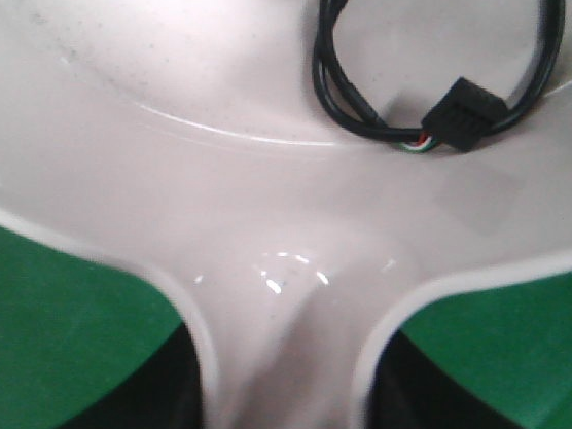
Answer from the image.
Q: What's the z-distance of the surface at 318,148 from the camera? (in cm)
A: Depth: 16.0 centimetres.
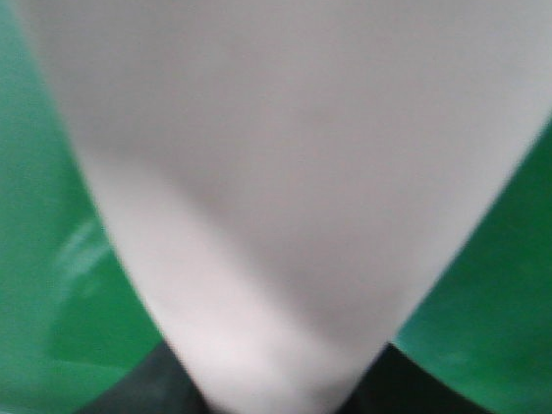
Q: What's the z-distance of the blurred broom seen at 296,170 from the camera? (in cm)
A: Depth: 6.2 centimetres.
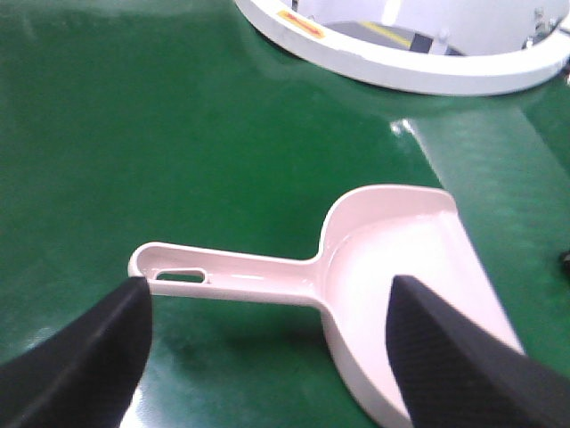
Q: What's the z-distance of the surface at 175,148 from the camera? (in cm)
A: Depth: 46.1 centimetres.
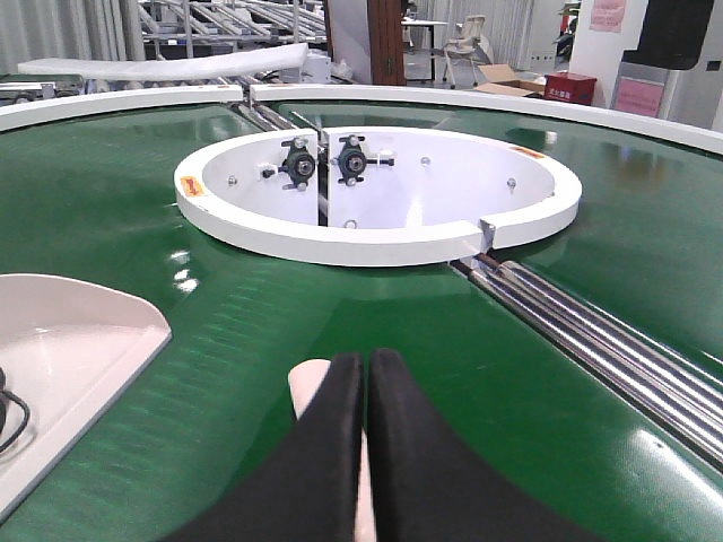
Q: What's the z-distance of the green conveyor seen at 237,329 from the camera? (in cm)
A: Depth: 54.7 centimetres.
